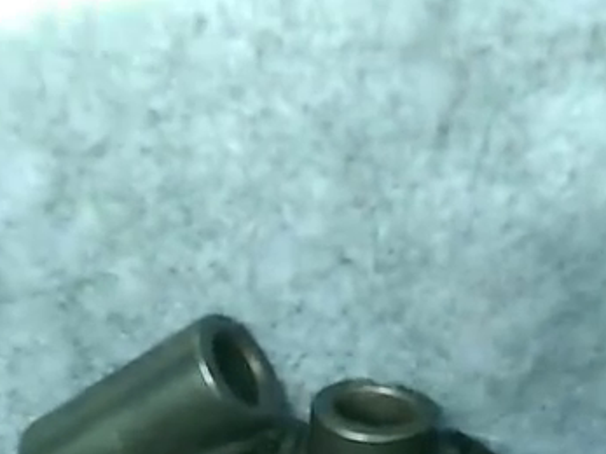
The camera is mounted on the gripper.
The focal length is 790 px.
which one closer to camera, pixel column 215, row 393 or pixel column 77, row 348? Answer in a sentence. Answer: Pixel column 215, row 393 is closer to the camera.
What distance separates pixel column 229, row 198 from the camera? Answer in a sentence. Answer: I'd say 0.112 metres.
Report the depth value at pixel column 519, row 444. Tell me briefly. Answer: Estimated at 0.113 metres.
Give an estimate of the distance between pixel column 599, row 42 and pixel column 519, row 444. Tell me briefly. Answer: 0.057 metres or so.
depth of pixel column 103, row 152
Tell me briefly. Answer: 0.114 metres or so.
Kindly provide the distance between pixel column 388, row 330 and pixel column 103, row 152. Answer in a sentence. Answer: It comes to 0.047 metres.
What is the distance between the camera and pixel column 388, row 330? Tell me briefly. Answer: Approximately 0.112 metres.
